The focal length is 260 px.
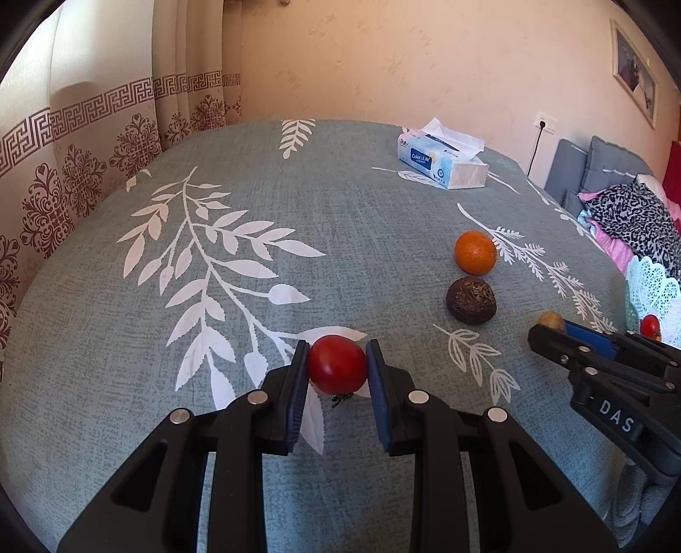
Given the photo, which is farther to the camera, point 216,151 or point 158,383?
point 216,151

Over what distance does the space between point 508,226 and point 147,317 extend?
0.388 metres

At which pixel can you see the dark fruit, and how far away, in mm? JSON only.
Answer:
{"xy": [470, 300], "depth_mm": 165}

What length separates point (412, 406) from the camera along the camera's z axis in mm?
72

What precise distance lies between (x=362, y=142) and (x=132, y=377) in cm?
45.4

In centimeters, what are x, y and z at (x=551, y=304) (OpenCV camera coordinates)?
(20.6, 2.3, 19.0)

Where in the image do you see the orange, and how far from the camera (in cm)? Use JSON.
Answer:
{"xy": [474, 252], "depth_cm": 19.6}

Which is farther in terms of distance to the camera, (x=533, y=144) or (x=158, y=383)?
(x=533, y=144)

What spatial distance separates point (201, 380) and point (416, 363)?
12.8cm

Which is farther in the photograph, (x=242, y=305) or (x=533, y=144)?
(x=533, y=144)

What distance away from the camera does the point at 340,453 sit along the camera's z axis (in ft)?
0.359

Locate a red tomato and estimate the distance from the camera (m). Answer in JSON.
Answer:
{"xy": [337, 364], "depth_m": 0.106}

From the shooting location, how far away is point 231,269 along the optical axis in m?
0.193

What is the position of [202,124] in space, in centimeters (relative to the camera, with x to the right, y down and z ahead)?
(-38.9, -45.0, 58.4)

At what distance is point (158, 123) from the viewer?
1.257ft

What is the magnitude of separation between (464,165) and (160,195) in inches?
15.88

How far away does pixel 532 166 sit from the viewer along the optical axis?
1.096 m

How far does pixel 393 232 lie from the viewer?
0.244 m

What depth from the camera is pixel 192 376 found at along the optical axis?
12.9 centimetres

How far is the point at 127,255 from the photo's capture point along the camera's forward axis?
0.186m

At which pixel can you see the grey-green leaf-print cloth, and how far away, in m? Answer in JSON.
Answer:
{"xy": [256, 221], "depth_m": 0.238}
